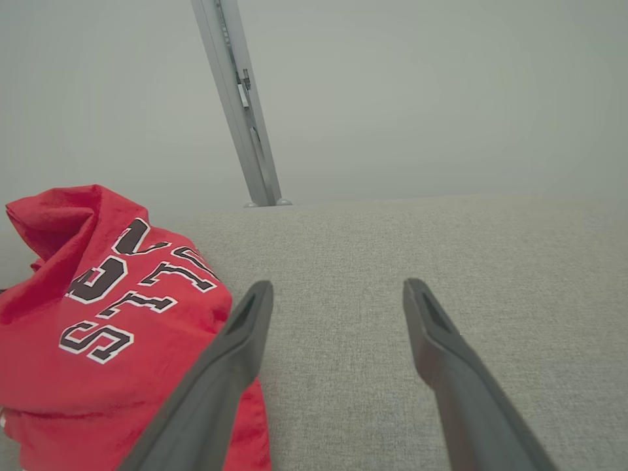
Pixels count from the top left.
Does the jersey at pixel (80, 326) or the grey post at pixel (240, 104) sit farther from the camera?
The grey post.

